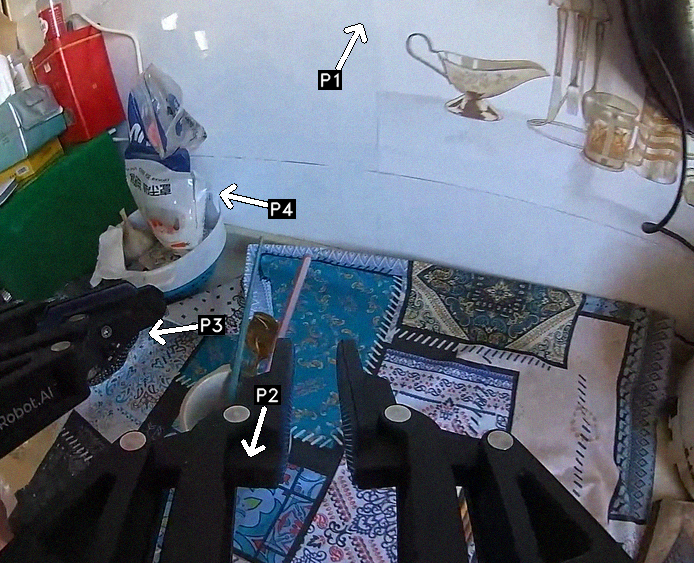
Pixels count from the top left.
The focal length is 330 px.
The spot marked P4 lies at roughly 473 millimetres from the camera.
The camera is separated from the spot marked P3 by 409 millimetres.
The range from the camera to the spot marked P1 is 247 millimetres.
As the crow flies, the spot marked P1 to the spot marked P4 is 324 millimetres.
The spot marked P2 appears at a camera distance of 63 millimetres.
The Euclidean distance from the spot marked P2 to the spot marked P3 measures 429 millimetres.
